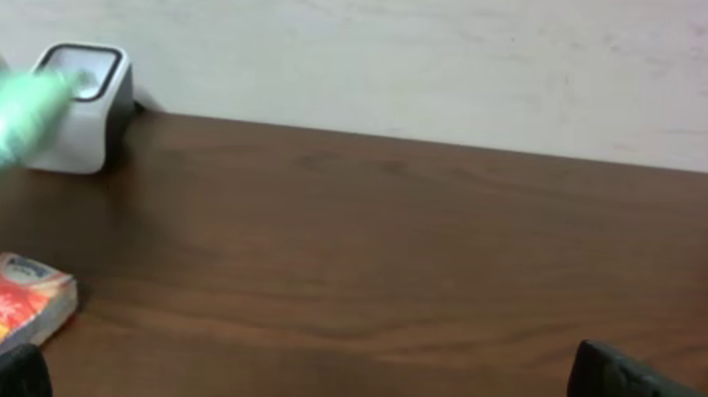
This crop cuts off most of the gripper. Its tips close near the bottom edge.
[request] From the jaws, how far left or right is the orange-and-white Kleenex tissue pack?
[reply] 16.0cm left
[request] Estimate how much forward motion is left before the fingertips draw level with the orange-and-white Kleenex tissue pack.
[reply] 16.5cm
